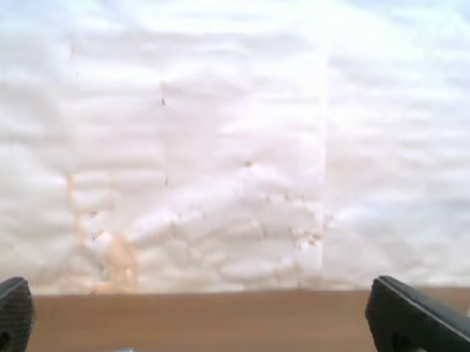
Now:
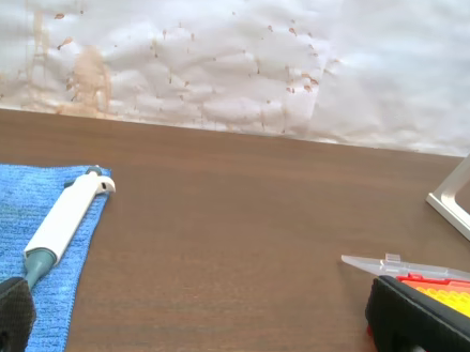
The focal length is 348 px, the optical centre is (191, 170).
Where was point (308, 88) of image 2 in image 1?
[313, 243]
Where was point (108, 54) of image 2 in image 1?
[134, 237]
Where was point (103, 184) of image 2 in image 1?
out of view
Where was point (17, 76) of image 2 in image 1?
[59, 265]
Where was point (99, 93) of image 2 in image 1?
[128, 271]
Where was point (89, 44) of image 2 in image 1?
[118, 232]
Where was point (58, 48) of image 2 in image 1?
[93, 239]
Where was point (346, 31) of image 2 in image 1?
[333, 192]
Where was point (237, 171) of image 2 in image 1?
[260, 338]
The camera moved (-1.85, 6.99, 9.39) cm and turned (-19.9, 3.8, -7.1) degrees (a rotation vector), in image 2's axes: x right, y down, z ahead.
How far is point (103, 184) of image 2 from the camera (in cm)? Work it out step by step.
In image 1: out of view, so can't triangulate
Depth ~ 41.4 cm
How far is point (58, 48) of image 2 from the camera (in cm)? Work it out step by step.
In image 1: (93, 239)
Lens distortion: small
With the camera's turn undone = (93, 239) rotated by (19.9, -3.8, 7.1) degrees = (67, 103)
Parallax in y = 103 - 48 = 55 px
Pixels from centre = 103 - 170 = -67 px
Depth = (focal length * move down - pixels from centre * move ahead) / parallax = (348 * 6.99 - (-67) * 9.39) / 55 = (2432.52 - (-629.13)) / 55 = 3061.65 / 55 = 55.7 cm
